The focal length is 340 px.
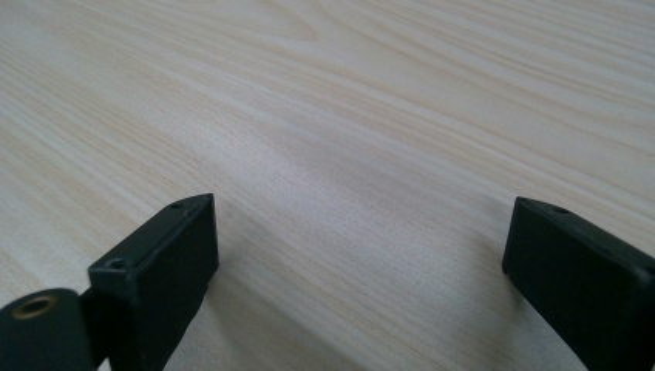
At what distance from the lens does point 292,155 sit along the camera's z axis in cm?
12.1

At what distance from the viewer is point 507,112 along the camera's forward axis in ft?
0.424

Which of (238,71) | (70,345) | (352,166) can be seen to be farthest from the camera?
(238,71)

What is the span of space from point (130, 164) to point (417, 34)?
130 millimetres

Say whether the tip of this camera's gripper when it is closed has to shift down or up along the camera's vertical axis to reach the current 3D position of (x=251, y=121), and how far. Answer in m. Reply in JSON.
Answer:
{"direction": "up", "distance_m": 0.031}

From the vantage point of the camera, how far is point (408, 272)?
0.101m

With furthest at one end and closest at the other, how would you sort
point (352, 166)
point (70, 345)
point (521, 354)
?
point (352, 166) > point (521, 354) > point (70, 345)

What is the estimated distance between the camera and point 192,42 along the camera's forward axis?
0.484ft

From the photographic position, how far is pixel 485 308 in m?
0.097

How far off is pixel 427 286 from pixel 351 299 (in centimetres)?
2.3

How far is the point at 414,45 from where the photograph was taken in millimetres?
147

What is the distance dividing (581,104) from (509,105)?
0.029 meters

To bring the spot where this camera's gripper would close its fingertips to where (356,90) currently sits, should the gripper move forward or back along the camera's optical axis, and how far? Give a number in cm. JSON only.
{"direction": "forward", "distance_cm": 2.2}

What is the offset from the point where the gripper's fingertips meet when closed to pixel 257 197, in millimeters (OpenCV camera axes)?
(-32, -3, 1)

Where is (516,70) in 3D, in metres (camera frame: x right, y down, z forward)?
(0.079, -0.048, 0.140)

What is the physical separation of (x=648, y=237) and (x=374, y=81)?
0.106 m

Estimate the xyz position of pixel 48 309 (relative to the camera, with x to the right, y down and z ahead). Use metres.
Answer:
(-0.041, 0.018, 0.049)

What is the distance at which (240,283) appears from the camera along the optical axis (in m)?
0.100

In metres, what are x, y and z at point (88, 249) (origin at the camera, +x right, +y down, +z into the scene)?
(-0.075, 0.020, 0.105)

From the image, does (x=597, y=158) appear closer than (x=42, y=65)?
Yes

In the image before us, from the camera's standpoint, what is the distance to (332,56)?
0.143m

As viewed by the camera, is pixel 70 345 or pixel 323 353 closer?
pixel 70 345

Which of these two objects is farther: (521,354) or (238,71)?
(238,71)

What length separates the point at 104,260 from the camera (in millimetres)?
56

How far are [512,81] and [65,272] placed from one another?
174 mm

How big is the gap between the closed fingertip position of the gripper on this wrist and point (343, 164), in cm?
1.5
